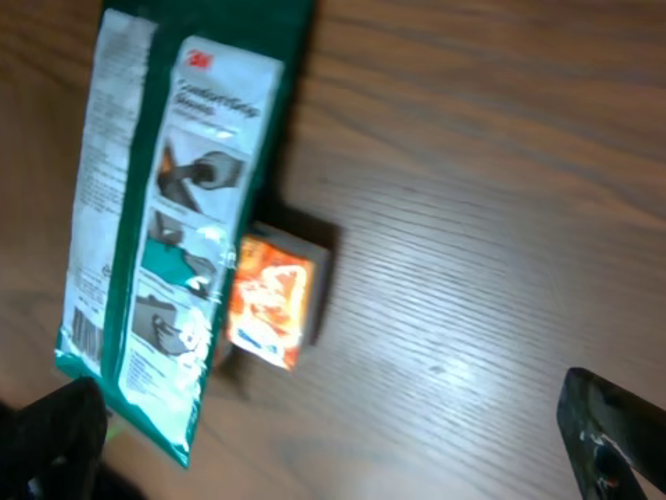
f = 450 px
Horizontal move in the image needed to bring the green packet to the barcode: left.
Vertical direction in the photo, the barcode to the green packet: up.
